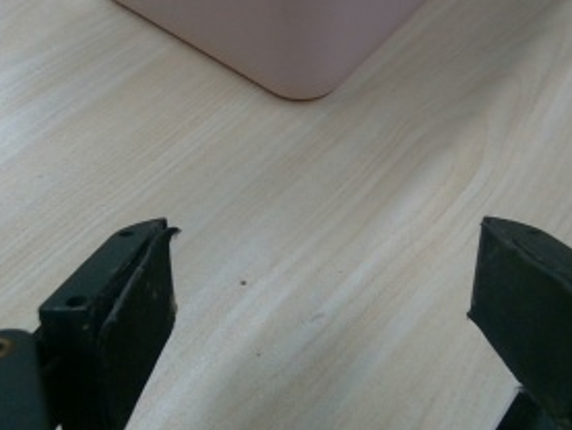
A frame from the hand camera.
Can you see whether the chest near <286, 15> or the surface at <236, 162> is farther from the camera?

The surface at <236, 162>.

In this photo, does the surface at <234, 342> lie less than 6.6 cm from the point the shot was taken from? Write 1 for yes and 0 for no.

0

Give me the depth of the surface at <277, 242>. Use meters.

~0.157 m.

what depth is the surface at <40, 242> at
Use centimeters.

~15.9 cm.

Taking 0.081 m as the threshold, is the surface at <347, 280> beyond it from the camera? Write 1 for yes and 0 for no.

1

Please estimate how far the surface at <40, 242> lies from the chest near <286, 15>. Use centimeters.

~11.7 cm.

